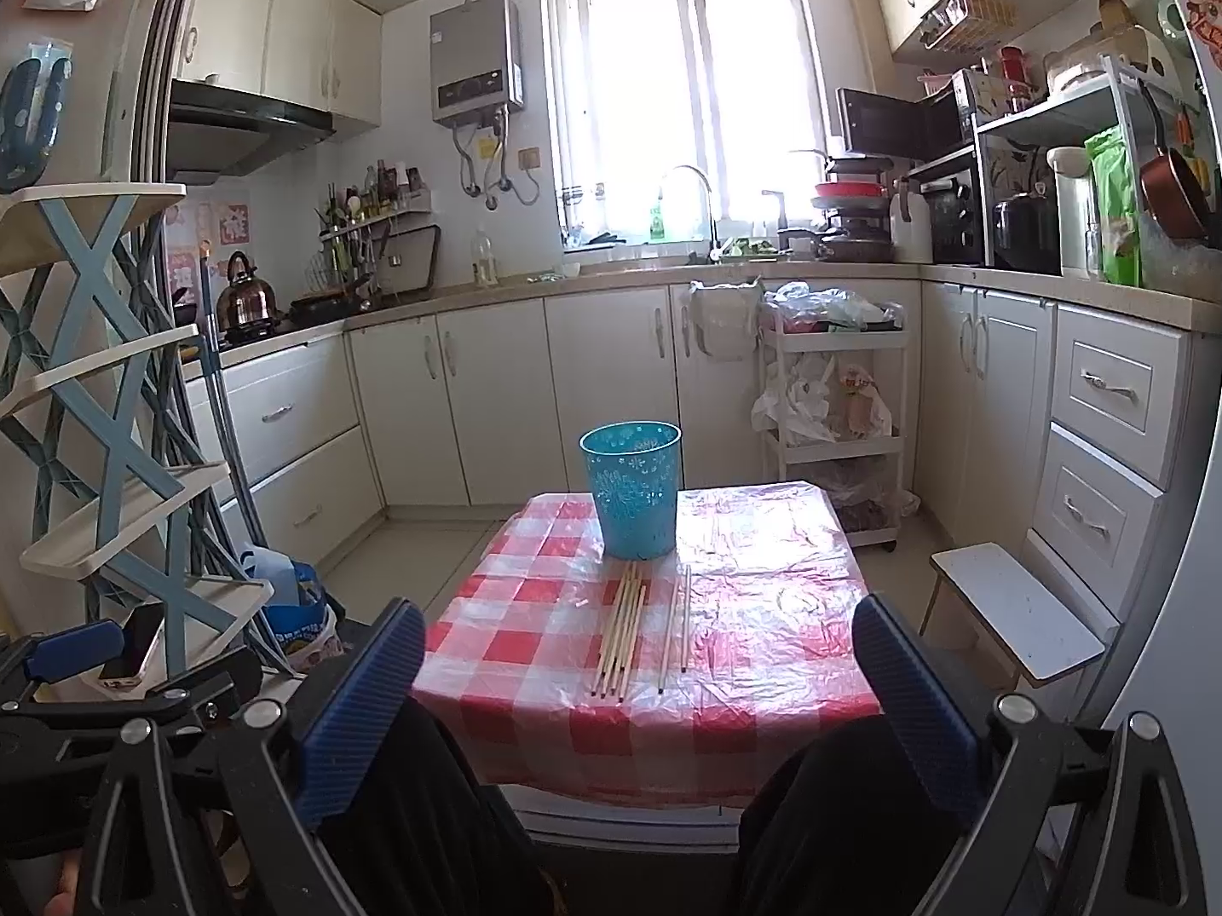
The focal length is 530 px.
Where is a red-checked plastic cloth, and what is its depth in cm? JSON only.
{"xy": [510, 668], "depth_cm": 49.4}
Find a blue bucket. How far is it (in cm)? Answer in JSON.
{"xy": [633, 457], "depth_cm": 63.3}
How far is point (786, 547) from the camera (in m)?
0.676
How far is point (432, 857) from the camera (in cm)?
26.1
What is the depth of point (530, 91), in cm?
171.6
